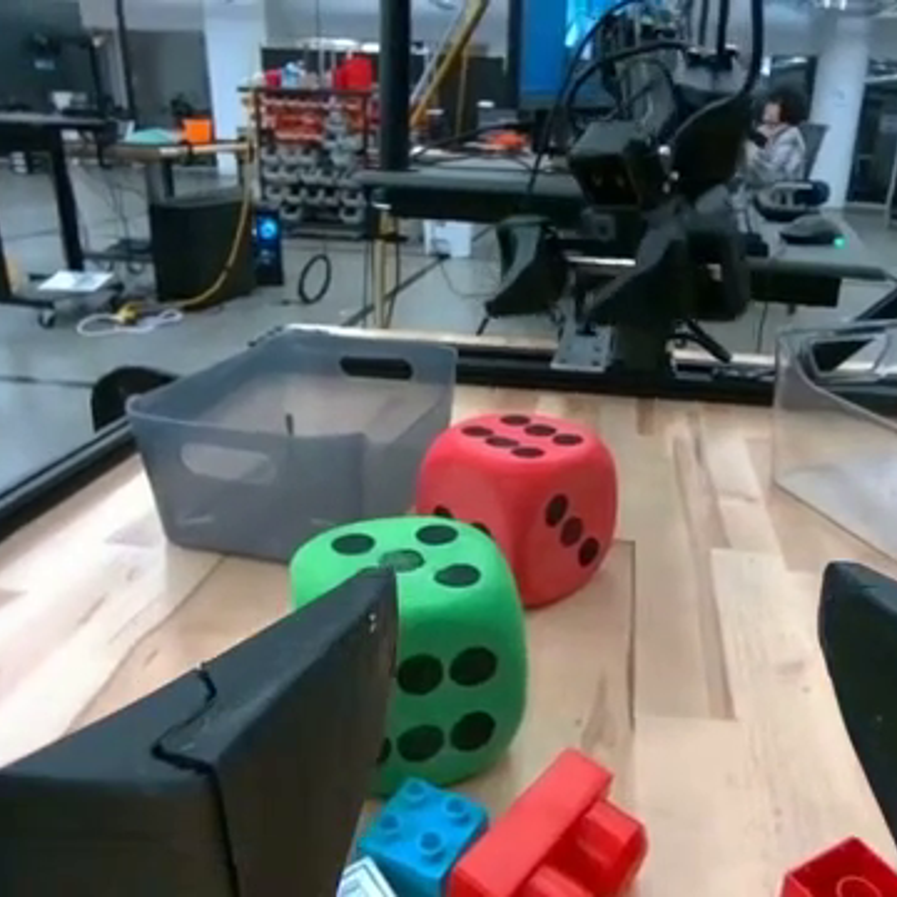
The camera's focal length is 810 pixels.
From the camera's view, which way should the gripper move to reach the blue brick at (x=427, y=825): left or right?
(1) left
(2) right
1
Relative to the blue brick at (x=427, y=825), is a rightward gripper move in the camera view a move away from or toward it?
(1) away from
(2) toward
1
